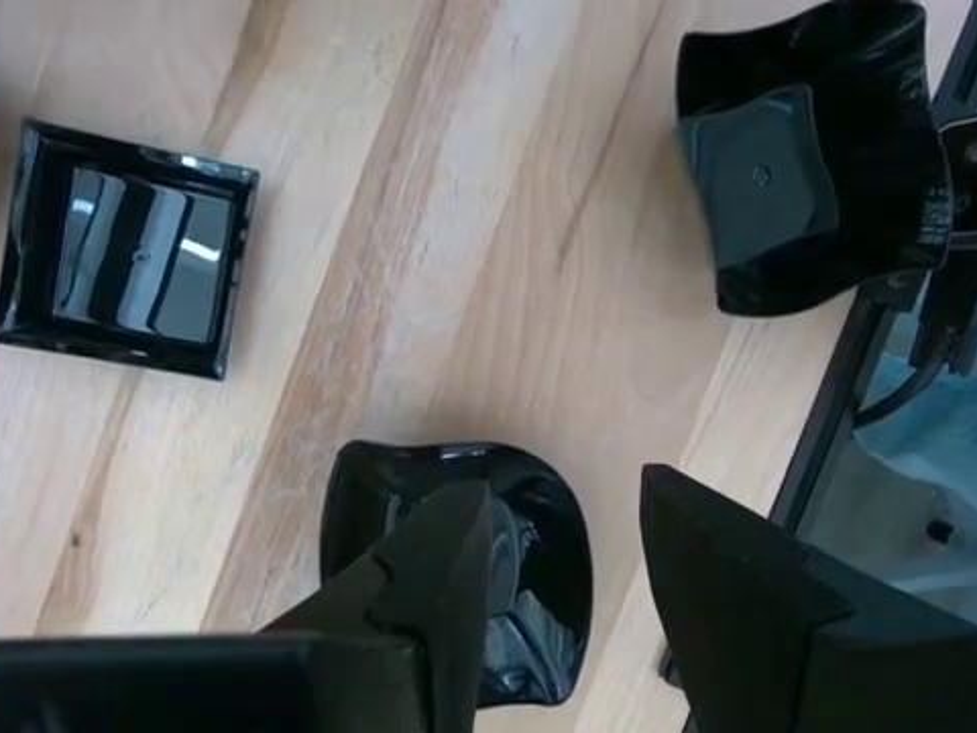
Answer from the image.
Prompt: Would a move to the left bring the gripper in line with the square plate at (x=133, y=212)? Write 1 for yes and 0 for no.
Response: 1

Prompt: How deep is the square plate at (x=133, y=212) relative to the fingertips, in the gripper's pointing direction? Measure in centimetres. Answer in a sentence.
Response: I'd say 9.9 centimeters.

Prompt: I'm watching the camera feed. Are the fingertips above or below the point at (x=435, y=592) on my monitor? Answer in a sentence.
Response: The fingertips appear above the point at (x=435, y=592) in the image.

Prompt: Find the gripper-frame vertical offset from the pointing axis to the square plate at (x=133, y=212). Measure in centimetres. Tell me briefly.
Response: Approximately 3.4 centimeters up.

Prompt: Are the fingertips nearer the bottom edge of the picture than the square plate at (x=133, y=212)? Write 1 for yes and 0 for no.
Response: 1.

